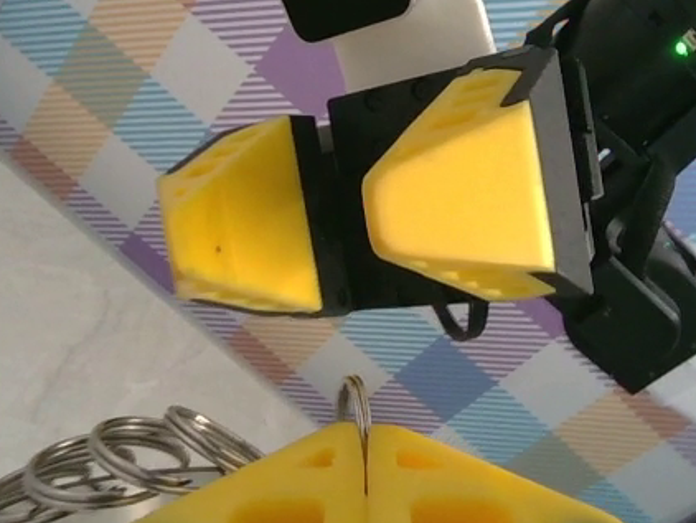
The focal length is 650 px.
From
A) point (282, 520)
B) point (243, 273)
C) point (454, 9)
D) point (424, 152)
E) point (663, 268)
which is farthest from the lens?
point (663, 268)

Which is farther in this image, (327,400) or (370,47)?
(327,400)

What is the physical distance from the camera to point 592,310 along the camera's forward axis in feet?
0.851

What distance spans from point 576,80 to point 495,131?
0.066 meters

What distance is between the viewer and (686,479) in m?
0.757

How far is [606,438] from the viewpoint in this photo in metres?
0.759

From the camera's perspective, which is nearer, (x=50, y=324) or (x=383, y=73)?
(x=383, y=73)

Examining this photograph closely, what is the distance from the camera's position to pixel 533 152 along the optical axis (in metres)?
0.121

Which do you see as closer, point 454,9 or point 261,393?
point 454,9

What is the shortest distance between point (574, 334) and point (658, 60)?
4.45 inches

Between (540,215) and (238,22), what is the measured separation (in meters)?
0.601

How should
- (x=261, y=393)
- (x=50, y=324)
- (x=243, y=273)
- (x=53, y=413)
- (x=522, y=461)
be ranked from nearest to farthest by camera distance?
(x=243, y=273) < (x=53, y=413) < (x=50, y=324) < (x=261, y=393) < (x=522, y=461)

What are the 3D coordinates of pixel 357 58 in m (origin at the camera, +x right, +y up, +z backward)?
(0.003, 0.065, -0.203)

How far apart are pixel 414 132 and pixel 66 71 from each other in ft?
2.330

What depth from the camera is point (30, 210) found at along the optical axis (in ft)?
2.277

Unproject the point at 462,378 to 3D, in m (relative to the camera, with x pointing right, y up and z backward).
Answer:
(0.135, -0.137, -0.771)

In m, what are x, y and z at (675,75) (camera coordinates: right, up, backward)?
(0.114, 0.065, -0.218)

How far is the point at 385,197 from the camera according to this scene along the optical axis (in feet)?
0.373

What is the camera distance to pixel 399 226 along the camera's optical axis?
115mm

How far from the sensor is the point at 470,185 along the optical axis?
118mm

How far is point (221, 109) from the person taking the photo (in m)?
0.701

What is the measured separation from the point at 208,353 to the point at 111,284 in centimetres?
12.9

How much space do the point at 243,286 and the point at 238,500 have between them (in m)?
0.087
